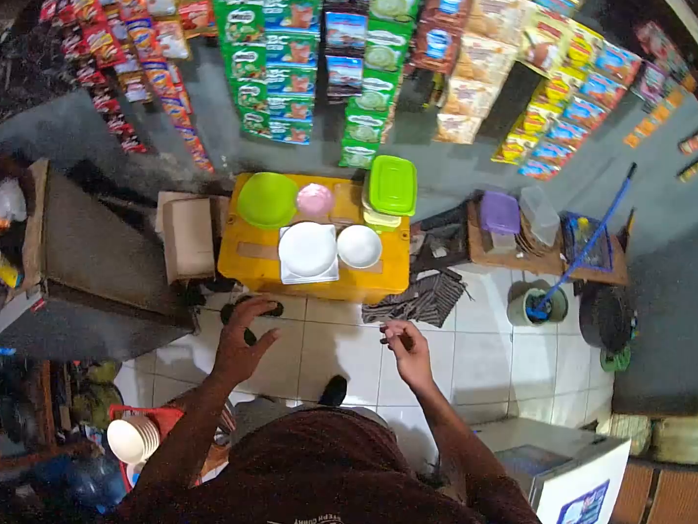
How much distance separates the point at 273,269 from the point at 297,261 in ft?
0.397

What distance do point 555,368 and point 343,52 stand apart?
82.48 inches

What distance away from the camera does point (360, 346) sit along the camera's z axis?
1.452 metres

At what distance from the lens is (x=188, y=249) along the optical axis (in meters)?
1.329

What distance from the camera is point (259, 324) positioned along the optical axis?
1449mm

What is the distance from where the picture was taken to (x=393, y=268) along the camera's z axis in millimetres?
1131

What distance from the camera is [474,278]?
1.647 m

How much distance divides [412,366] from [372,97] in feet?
1.759

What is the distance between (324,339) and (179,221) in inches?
36.78

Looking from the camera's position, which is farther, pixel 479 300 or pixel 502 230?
pixel 479 300

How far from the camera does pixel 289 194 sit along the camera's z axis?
1140 millimetres

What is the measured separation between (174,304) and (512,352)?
6.299 feet

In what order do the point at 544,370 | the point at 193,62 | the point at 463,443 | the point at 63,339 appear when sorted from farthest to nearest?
the point at 544,370
the point at 63,339
the point at 193,62
the point at 463,443

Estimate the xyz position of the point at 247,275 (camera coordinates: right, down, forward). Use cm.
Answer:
(-38.3, 4.8, 109.2)

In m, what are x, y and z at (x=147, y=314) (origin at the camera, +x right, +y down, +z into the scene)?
(-1.042, 0.267, 1.295)

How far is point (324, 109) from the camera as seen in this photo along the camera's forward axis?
90.5cm

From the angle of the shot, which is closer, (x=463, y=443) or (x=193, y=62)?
(x=463, y=443)

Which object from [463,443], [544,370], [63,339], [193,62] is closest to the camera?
[463,443]

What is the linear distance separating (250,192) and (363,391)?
110.0 cm

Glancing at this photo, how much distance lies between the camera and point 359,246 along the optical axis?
1.073 meters

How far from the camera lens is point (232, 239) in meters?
1.101

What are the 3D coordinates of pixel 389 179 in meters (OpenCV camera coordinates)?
(0.133, -0.270, 0.952)
